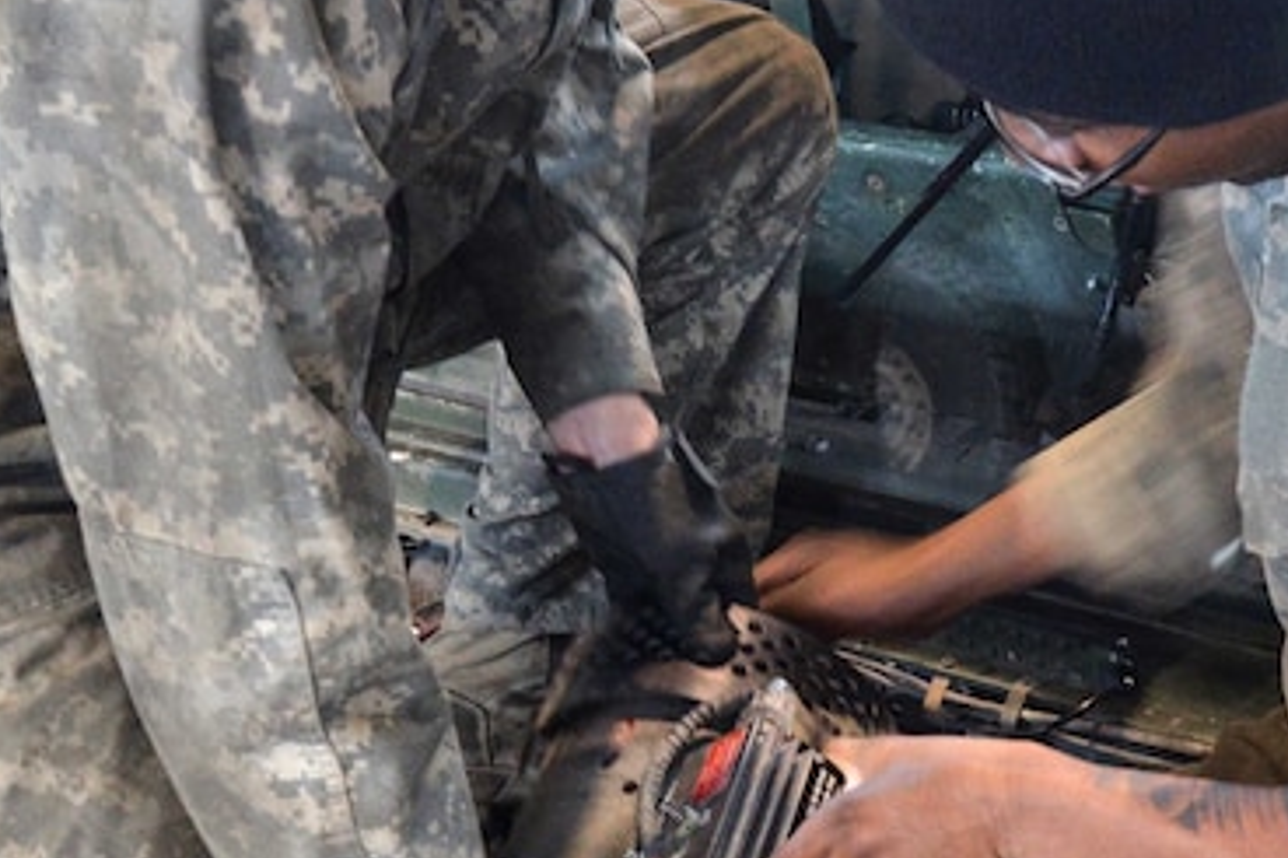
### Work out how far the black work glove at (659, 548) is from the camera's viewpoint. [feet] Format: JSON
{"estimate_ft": 5.3}

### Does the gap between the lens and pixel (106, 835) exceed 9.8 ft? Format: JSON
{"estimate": false}

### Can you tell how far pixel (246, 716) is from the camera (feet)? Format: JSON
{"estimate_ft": 4.3}

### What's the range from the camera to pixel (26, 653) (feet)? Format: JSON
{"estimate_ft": 4.6}

